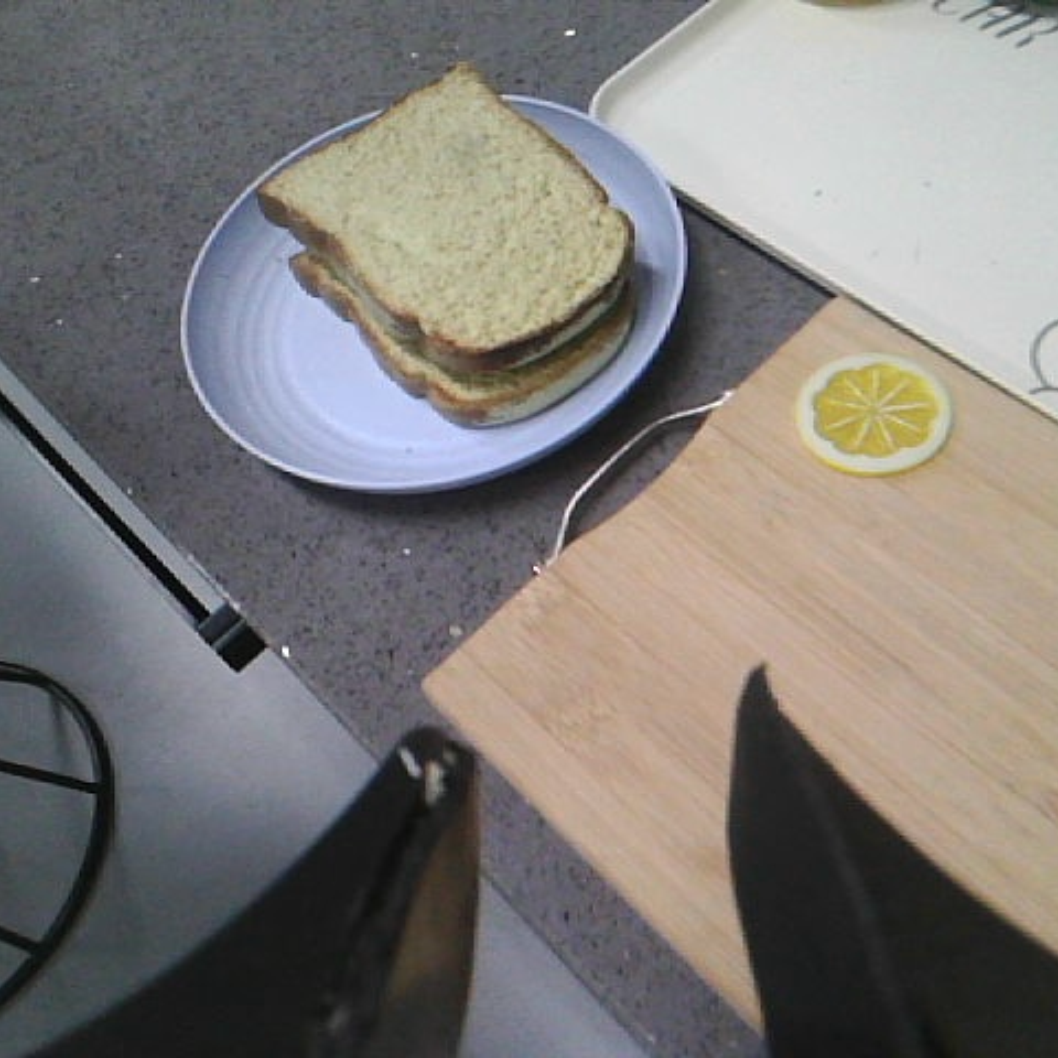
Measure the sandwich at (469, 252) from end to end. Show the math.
Physical size: about 15.1 cm
Edge pixels: (355, 132), (589, 378)
Apparent size = sqrt((589 - 355)^2 + (378 - 132)^2) = 340 px
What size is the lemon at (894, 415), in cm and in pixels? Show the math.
Physical size: about 5.7 cm
Edge pixels: (796, 415), (951, 415)
Apparent size = 951 - 796 = 155 px
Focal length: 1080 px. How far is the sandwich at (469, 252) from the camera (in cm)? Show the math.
Distance from the camera = focal length * physical size / apparent size = 1080 * 15.1 / 340 = 48.0 cm
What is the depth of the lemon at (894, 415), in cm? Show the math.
Distance from the camera = focal length * physical size / apparent size = 1080 * 5.7 / 155 = 39.7 cm
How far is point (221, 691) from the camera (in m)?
1.322
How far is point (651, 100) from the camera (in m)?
0.554
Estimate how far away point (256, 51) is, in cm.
62.3
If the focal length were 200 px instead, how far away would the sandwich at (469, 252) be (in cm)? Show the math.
Distance from the camera = focal length * physical size / apparent size = 200 * 15.1 / 340 = 8.9 cm
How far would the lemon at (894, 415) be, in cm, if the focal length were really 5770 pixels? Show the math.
Distance from the camera = focal length * physical size / apparent size = 5770 * 5.7 / 155 = 212.2 cm
